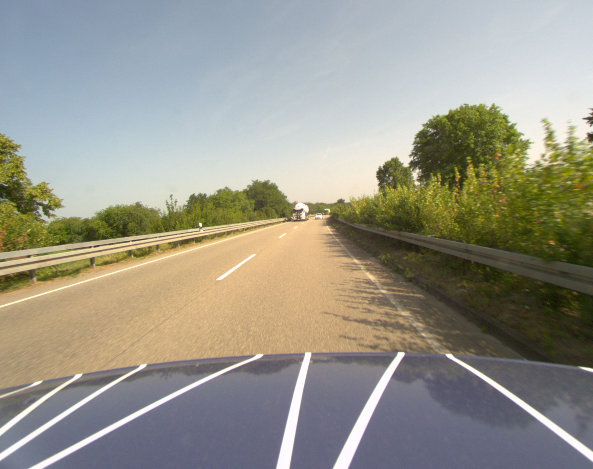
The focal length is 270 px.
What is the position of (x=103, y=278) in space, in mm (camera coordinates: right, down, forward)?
(-5747, 1276, 8384)

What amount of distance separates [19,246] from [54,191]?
833 centimetres

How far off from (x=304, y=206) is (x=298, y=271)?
2080 inches

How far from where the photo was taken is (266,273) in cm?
800

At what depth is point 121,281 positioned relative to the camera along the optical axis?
7931mm

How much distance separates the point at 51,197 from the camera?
609 inches

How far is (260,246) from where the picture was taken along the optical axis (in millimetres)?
14901

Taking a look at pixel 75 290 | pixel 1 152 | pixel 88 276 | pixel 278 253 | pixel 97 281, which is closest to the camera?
pixel 75 290

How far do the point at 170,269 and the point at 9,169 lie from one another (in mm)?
12307

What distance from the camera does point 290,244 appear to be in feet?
49.3

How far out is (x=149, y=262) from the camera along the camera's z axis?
11085 mm

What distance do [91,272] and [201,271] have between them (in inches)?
164

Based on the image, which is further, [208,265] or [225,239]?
[225,239]

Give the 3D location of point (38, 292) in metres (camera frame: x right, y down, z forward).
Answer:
(-6.64, 1.46, 7.36)

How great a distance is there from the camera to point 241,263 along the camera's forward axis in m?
9.77

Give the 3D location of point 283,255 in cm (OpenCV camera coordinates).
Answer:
(-62, 83, 1113)

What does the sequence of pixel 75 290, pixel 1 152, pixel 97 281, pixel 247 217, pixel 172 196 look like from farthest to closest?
pixel 247 217, pixel 172 196, pixel 1 152, pixel 97 281, pixel 75 290

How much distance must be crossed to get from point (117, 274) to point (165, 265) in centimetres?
154

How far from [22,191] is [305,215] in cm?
4440

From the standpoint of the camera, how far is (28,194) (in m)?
14.6

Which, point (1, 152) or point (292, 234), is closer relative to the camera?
point (1, 152)

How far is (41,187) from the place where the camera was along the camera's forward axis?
15.4 m

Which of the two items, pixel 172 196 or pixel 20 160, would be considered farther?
pixel 172 196
